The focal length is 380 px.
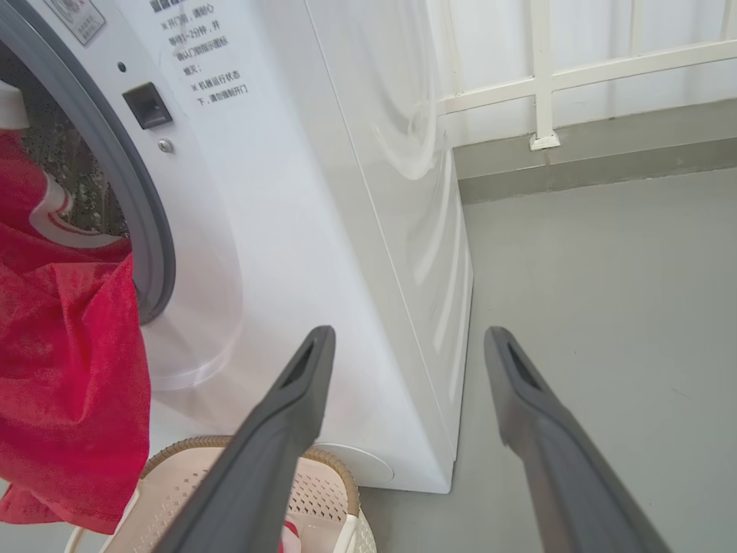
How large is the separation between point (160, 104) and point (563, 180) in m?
0.958

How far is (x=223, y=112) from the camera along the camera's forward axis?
7.87 inches

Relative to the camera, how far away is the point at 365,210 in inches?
10.20

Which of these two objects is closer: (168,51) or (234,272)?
(168,51)

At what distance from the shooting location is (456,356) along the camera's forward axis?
0.518 metres

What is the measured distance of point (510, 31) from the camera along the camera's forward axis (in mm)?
949

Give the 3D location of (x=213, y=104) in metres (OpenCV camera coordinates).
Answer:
(-0.076, -0.085, 0.199)

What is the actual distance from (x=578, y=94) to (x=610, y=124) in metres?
0.126

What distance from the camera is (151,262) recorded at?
0.312 meters

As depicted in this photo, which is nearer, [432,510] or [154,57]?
[154,57]

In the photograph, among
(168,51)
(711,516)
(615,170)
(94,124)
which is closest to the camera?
(168,51)

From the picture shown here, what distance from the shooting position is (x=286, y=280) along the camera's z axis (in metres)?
0.260

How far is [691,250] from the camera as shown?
639 millimetres

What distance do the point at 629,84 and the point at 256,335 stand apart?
1216 millimetres

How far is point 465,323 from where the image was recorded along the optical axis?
2.044 ft

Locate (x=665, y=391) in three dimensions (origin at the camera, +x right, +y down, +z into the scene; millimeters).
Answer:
(393, 151, 454)

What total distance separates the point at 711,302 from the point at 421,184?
1.693 feet
